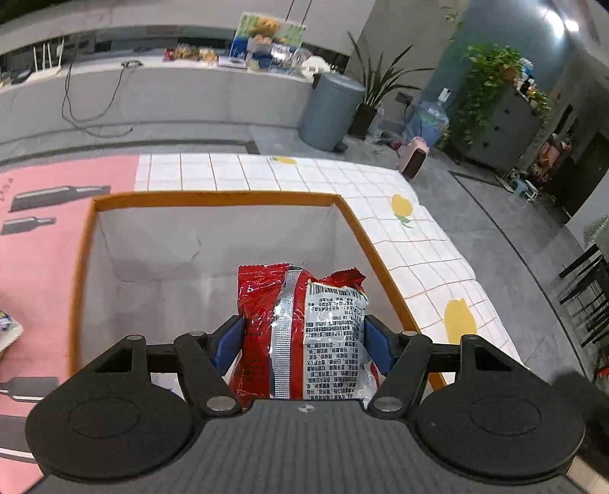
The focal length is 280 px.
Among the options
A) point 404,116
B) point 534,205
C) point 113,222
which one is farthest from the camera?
point 534,205

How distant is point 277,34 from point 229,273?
1.515 metres

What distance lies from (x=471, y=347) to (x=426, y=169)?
1.984 metres

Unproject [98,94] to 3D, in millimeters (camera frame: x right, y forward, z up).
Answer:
(-956, 884, 733)

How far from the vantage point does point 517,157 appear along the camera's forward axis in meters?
2.438

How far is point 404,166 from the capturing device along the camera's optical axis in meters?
1.493

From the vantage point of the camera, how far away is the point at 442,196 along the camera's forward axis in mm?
1598

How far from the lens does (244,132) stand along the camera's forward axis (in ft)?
4.326

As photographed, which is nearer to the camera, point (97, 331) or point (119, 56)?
point (97, 331)

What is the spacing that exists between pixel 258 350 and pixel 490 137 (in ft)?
9.220

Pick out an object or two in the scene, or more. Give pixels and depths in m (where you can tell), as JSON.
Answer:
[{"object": "red bag", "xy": [289, 323], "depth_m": 0.122}, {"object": "orange-rimmed bin", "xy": [213, 200], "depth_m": 0.202}, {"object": "pink mat", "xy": [46, 251]}]

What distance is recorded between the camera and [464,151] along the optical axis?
6.968ft

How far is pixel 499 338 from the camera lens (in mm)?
355

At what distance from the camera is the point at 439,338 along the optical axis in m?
0.316

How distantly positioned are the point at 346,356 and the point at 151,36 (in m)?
1.680

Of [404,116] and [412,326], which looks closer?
[412,326]

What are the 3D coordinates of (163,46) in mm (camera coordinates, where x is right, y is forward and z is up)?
(-757, 1062, 1103)

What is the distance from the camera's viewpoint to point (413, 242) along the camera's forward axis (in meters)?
0.430
